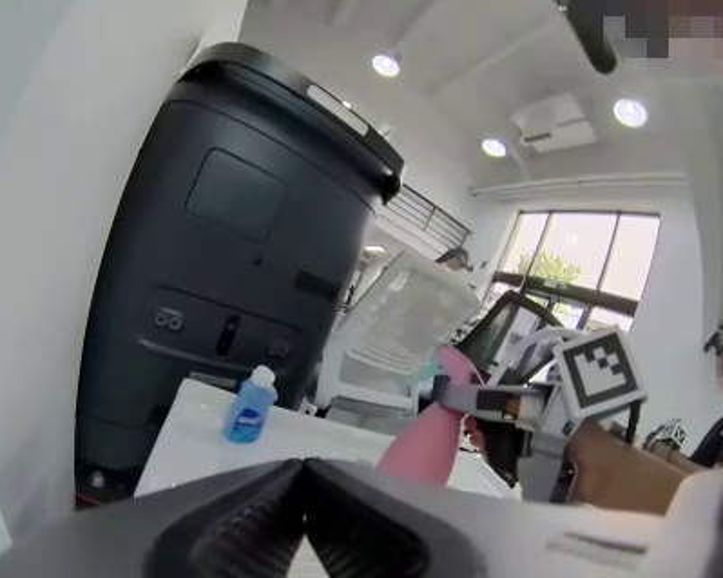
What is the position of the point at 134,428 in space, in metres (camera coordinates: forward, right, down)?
(0.380, -0.448, 0.272)

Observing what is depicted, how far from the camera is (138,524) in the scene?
0.037 m

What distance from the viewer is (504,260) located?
6.187 metres

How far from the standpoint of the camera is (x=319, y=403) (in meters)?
0.737

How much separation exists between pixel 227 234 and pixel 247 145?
0.523ft

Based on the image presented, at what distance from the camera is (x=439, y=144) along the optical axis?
5.857 metres

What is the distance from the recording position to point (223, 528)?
0.047 meters

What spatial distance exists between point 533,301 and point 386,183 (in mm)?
688

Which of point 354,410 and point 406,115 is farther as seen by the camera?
point 406,115

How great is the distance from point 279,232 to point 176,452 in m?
0.397

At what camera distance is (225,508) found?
0.053 m

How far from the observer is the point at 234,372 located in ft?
1.625

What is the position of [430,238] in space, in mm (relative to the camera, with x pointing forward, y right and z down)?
(6490, 1616, -1196)

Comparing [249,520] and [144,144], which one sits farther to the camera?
[144,144]

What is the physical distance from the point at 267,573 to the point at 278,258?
48.7 centimetres

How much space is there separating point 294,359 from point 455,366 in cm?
39.6

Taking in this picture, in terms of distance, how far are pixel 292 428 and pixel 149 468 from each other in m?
0.230

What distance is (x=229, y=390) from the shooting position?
1.616 ft

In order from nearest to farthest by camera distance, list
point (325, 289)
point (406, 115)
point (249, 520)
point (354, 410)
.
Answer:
point (249, 520), point (325, 289), point (354, 410), point (406, 115)

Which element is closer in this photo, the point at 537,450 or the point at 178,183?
the point at 537,450

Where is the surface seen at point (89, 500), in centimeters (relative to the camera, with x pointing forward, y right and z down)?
(30.1, -58.7, 46.0)

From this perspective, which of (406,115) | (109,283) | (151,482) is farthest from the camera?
(406,115)

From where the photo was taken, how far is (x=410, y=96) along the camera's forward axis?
5.222 meters
